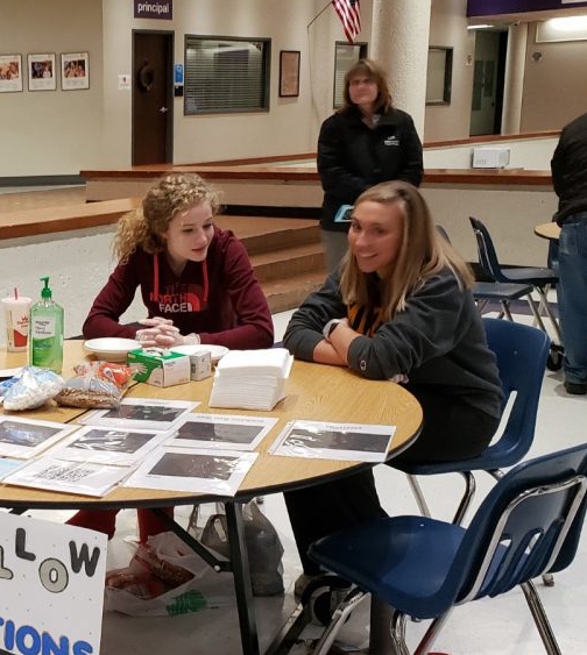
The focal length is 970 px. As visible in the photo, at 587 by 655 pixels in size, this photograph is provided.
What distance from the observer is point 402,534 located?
2.19 meters

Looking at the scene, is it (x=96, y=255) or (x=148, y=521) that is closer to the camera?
(x=148, y=521)

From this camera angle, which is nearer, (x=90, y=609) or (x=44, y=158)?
(x=90, y=609)

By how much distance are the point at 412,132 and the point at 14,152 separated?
28.9ft

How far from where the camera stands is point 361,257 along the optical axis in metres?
2.54

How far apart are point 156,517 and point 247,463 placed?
103cm

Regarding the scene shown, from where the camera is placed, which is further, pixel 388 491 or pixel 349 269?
pixel 388 491

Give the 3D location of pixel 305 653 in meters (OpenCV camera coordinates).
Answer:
(0.03, 0.84, 2.48)

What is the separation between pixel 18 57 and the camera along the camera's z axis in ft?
40.7

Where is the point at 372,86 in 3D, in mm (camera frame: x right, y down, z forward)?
(395, -1218, 4955)

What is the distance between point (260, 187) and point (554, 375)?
4.09 meters

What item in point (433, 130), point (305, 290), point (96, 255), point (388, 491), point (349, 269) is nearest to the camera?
point (349, 269)

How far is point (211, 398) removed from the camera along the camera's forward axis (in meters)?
2.26

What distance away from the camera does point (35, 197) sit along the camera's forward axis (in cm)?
1148

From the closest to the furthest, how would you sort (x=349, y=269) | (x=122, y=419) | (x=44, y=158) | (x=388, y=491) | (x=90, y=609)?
(x=90, y=609) < (x=122, y=419) < (x=349, y=269) < (x=388, y=491) < (x=44, y=158)

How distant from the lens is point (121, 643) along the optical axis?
2.52 m

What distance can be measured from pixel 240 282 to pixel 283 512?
0.93m

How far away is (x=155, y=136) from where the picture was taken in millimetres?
12418

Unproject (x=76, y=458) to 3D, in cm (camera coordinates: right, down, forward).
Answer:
(-43, 26, 189)

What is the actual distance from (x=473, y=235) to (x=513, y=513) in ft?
19.4

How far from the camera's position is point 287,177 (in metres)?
8.46

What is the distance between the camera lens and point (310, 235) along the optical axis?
8.19m

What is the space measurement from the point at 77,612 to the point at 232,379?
706 mm
